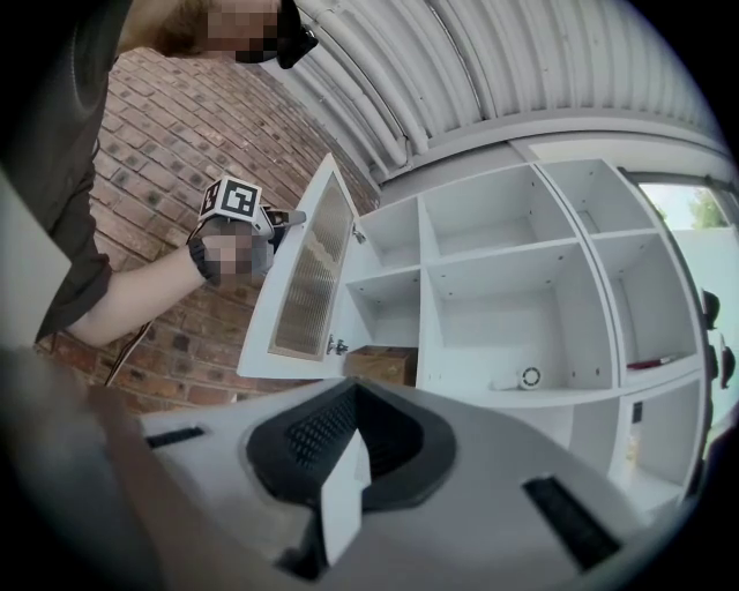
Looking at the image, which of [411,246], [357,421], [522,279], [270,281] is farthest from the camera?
[411,246]

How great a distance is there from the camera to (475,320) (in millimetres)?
516

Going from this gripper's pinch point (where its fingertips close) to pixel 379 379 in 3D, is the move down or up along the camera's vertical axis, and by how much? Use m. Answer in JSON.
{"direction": "down", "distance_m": 0.169}

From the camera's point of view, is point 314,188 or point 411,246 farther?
point 411,246

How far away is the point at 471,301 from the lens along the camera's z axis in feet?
1.783

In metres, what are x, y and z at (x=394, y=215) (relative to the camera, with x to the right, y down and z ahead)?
(0.125, -0.327, 0.674)

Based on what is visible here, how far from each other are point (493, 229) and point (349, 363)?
0.751 meters

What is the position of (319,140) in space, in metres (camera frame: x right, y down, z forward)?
(-0.246, -0.856, 0.763)

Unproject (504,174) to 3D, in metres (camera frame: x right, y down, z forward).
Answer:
(0.458, -0.392, 0.411)

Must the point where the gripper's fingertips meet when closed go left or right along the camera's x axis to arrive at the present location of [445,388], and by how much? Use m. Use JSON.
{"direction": "right", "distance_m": 0.265}

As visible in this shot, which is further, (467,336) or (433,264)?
(467,336)

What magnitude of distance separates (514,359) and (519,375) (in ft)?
0.163

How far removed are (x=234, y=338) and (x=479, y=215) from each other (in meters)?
0.937

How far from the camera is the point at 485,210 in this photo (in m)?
0.555

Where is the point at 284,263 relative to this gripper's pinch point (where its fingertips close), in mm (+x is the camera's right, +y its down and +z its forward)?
(-154, -116, 229)

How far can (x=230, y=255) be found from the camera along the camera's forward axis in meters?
0.242

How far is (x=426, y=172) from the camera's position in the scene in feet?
3.678

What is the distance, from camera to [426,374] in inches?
14.08

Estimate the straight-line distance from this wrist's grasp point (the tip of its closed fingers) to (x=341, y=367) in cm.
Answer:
46.4

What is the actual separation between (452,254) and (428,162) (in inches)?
36.75

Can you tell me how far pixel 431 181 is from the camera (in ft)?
3.470

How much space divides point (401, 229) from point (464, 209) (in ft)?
0.903

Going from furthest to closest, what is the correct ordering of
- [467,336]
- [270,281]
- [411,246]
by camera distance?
[411,246] → [467,336] → [270,281]

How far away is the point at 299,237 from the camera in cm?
37.1

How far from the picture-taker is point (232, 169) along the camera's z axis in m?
0.413

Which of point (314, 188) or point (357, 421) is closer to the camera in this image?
point (357, 421)

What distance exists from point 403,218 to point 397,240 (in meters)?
0.134
